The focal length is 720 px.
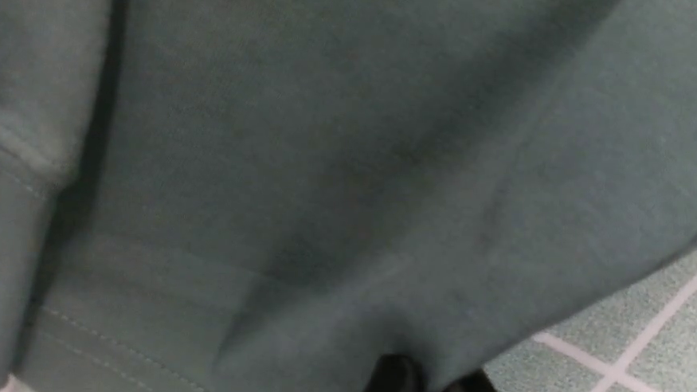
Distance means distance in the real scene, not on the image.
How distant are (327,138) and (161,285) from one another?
0.175 feet

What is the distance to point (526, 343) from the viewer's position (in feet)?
0.504

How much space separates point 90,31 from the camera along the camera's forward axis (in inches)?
5.50

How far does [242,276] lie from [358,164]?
1.49 inches

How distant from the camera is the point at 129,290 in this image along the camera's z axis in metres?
0.169

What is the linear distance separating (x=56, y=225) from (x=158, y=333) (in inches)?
1.29

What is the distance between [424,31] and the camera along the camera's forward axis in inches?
5.35

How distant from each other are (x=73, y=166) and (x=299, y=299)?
2.09 inches

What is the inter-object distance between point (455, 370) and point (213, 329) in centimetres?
7.8

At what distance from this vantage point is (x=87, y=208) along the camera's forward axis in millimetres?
160

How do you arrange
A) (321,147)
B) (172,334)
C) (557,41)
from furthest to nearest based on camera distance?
(172,334), (321,147), (557,41)

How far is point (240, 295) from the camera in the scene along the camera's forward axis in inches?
6.42

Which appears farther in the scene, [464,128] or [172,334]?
[172,334]

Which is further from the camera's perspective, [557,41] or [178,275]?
[178,275]

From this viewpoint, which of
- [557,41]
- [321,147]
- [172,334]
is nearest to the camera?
[557,41]

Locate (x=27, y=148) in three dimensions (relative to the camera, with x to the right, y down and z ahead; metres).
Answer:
(-0.063, -0.009, 0.149)

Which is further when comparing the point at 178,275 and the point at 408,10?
the point at 178,275

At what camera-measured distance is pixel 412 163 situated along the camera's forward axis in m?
0.145

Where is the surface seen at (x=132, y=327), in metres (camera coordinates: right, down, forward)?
(-0.050, 0.031, 0.172)

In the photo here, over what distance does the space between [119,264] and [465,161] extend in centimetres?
8.2

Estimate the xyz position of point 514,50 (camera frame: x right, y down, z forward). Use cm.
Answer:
(3.1, -2.7, 13.2)

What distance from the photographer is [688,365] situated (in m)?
0.149

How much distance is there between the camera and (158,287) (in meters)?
0.167
